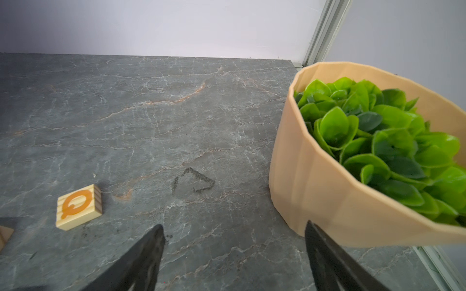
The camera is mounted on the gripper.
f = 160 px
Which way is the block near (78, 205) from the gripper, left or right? left
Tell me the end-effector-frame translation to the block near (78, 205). Left 15.3 centimeters, down 3.5 centimeters, forward 5.3 centimeters
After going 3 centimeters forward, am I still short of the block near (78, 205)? Yes
